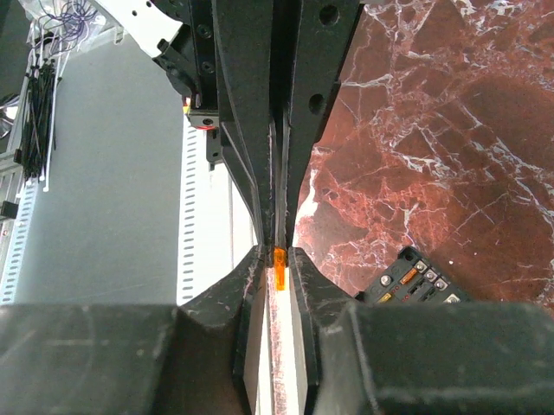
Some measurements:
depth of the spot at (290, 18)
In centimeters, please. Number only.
13.0
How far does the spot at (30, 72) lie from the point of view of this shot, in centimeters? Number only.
76.9
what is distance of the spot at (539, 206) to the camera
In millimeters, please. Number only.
332
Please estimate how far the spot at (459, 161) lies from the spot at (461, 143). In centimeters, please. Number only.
2.2
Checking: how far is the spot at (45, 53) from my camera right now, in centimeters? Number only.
77.5
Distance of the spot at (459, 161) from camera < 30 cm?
No.
